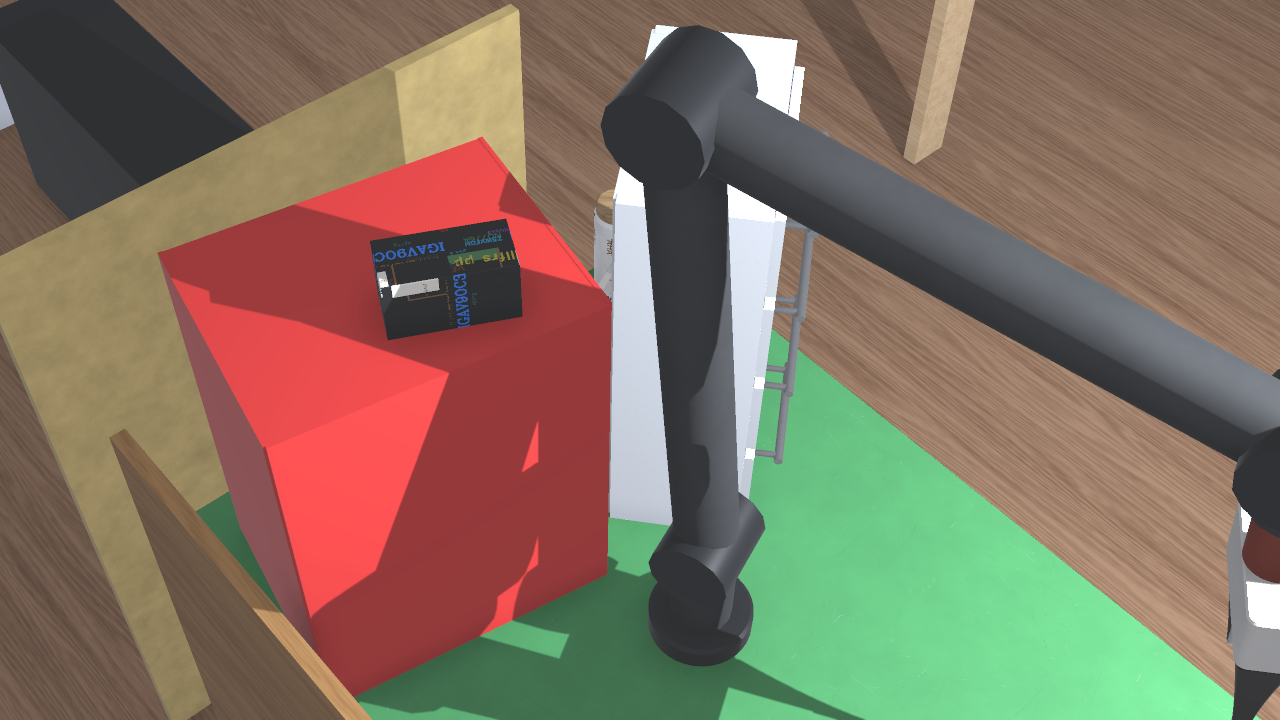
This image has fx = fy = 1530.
Is it point 361,645 or the box near 447,278 that's closer to the camera? the box near 447,278
Compute the depth of point 583,568 in camera coordinates. around 6.0 ft
camera distance: point 653,520 less than point 854,161? nope
If I'm looking through this camera, how far away is point 858,427? around 6.6 ft
how far between point 653,520 and point 854,161 around 2.6 ft
From where this photo was taken, how far away is point 1215,622? around 9.6 ft
distance camera point 1195,593 around 9.8 ft
